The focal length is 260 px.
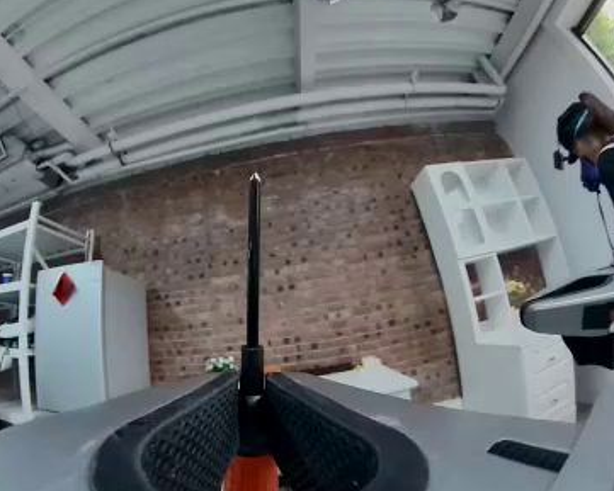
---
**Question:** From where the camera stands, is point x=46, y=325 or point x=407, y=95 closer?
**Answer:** point x=46, y=325

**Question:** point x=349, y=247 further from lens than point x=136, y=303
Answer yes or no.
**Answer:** yes

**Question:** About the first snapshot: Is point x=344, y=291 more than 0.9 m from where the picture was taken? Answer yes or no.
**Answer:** yes

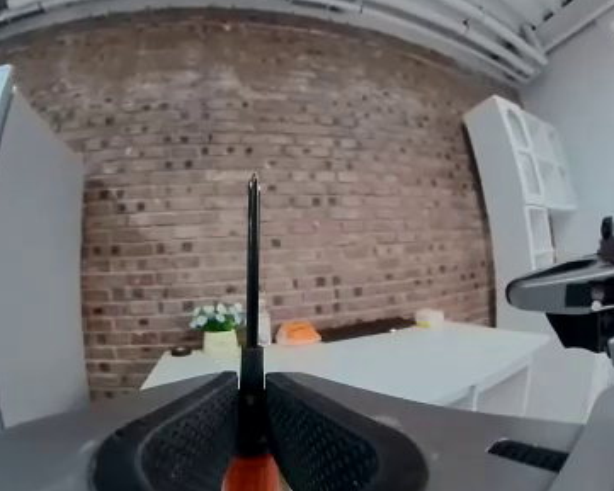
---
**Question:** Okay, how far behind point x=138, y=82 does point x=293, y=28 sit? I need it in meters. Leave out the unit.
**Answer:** 0.33

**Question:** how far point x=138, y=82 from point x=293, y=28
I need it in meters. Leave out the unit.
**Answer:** 0.92

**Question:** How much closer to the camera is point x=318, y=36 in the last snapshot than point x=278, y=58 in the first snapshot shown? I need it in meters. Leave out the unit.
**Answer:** 0.40

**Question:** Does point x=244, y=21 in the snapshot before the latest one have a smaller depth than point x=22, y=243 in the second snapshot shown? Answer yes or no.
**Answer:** no

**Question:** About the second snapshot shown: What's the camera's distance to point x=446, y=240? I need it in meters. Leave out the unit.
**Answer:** 1.40

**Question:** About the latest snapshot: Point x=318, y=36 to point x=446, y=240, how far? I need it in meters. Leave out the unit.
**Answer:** 1.36

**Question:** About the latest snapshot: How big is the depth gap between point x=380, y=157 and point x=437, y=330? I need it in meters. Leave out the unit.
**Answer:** 0.27

